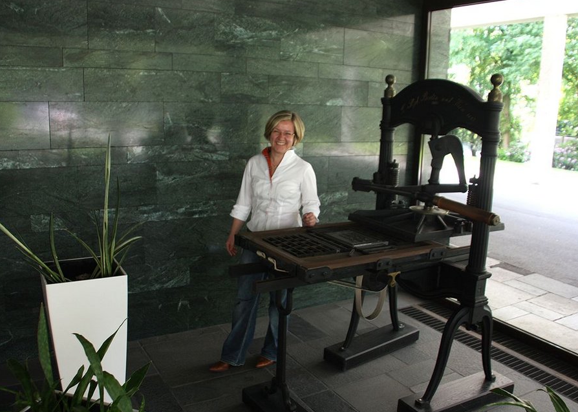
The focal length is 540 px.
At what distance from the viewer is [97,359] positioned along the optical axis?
1823 millimetres

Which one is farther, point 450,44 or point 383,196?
point 450,44

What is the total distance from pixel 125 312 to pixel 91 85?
1.48 metres

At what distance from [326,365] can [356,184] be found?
1.27 meters

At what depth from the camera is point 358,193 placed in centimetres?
478

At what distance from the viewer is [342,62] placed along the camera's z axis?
4.44m

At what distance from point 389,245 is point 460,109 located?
2.85 ft

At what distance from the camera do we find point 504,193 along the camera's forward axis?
429 cm

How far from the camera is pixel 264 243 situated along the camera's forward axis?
2.85 m

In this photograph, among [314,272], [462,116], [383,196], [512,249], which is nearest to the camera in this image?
[314,272]

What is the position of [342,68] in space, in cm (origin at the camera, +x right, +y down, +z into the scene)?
(44, -113, 445)

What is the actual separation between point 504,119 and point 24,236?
351 cm

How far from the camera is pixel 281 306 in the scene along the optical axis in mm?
2847

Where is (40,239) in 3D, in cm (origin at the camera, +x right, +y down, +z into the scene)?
(-160, 22, 351)

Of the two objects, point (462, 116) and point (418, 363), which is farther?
point (418, 363)

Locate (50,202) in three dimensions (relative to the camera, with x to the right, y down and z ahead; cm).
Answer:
(-153, -2, 349)

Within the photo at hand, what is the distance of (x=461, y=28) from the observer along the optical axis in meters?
4.53

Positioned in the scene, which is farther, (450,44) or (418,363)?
(450,44)

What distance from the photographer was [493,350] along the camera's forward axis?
13.2 ft

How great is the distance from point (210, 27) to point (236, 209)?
1.32 meters

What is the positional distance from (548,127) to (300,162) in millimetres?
1865

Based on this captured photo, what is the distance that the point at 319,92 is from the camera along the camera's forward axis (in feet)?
14.4

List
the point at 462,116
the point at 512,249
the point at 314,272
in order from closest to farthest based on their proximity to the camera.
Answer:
the point at 314,272, the point at 462,116, the point at 512,249
